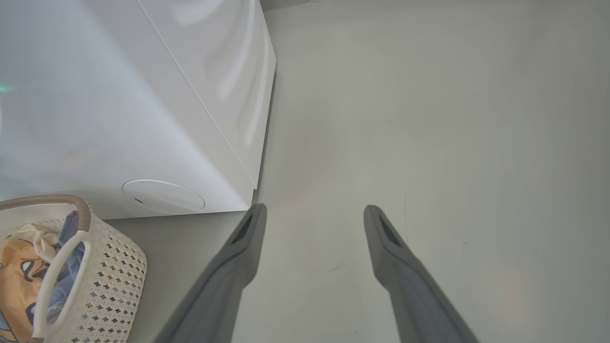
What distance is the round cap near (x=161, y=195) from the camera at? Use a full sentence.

In camera coordinates, the round cap near (x=161, y=195) has a depth of 336 millimetres.

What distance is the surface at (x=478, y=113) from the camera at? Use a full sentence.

In camera coordinates, the surface at (x=478, y=113) has a depth of 387 millimetres.

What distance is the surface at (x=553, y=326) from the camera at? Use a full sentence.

In camera coordinates, the surface at (x=553, y=326) has a depth of 231 millimetres.

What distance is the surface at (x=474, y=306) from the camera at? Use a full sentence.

In camera coordinates, the surface at (x=474, y=306) has a depth of 257 millimetres.

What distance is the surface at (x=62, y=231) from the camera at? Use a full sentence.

In camera coordinates, the surface at (x=62, y=231) has a depth of 286 millimetres.

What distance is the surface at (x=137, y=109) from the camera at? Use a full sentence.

In camera coordinates, the surface at (x=137, y=109) has a depth of 203 millimetres.

